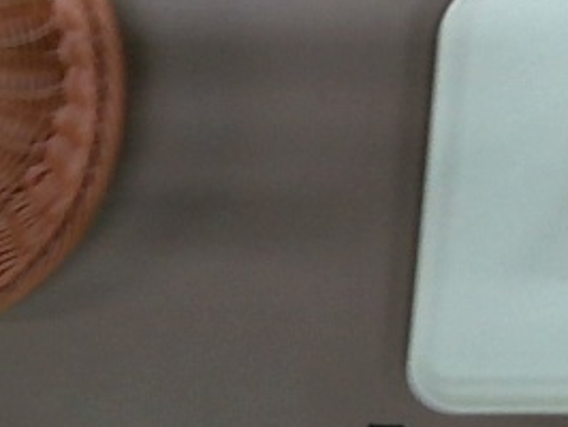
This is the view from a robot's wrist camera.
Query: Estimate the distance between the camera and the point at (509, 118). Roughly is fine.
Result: About 47 centimeters
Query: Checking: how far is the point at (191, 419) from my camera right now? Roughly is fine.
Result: About 53 centimeters
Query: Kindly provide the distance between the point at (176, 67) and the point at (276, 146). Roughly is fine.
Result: About 7 centimeters
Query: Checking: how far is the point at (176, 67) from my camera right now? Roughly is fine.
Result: About 44 centimeters
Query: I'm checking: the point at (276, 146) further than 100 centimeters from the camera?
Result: No
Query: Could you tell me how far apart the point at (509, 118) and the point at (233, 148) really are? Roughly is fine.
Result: About 15 centimeters
